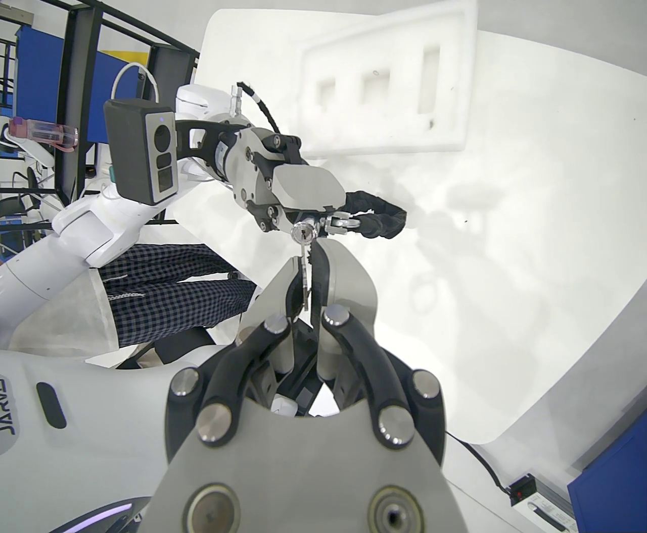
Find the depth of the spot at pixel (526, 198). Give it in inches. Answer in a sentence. The spot at pixel (526, 198) is at a depth of 12.9 in.
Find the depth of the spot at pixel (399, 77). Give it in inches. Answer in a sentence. The spot at pixel (399, 77) is at a depth of 14.6 in.
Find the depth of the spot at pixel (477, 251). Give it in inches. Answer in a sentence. The spot at pixel (477, 251) is at a depth of 14.6 in.
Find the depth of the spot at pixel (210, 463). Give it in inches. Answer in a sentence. The spot at pixel (210, 463) is at a depth of 2.0 in.
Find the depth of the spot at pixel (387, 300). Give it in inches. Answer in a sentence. The spot at pixel (387, 300) is at a depth of 18.1 in.
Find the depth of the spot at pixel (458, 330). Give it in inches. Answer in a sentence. The spot at pixel (458, 330) is at a depth of 15.7 in.
